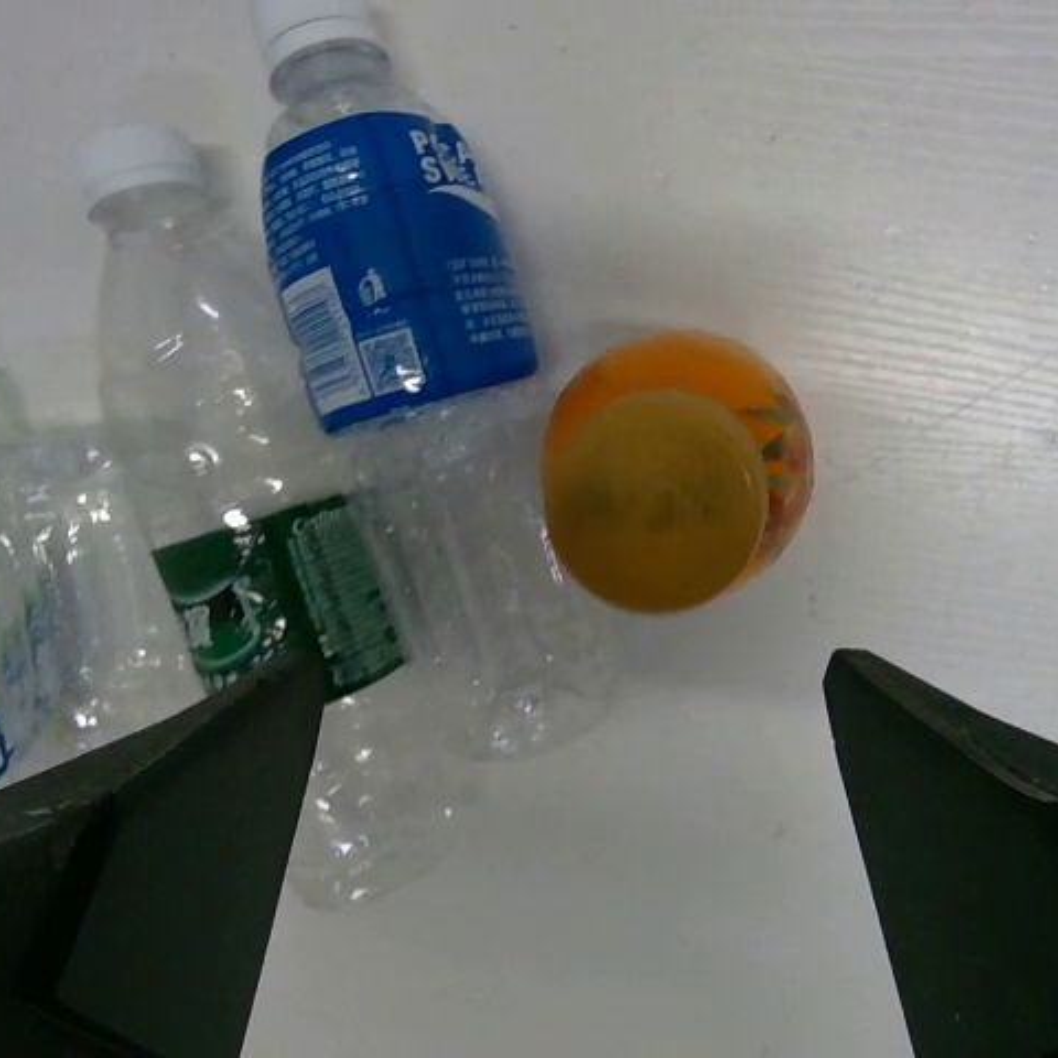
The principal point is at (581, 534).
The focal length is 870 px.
Determine the vector, in m, from the camera's origin to the blue-white label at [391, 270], with components along x forward, y left, z up.
(0.208, 0.046, 0.064)

Estimate where the orange bottle is relative to the camera in 3D, returning x, y, z in m with axes x forward, y left, z up.
(0.150, -0.016, 0.014)

